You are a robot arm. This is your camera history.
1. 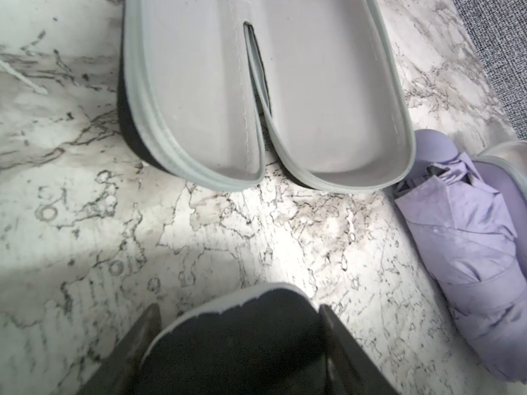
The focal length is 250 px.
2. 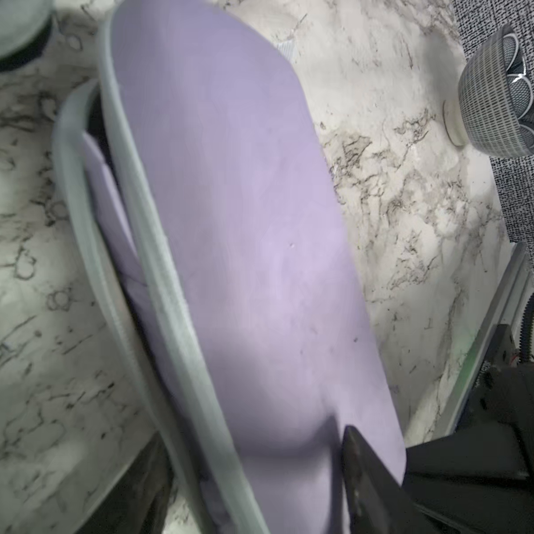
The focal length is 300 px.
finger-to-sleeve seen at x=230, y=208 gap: 69 millimetres.
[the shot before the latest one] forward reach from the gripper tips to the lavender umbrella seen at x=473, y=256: 61 millimetres.
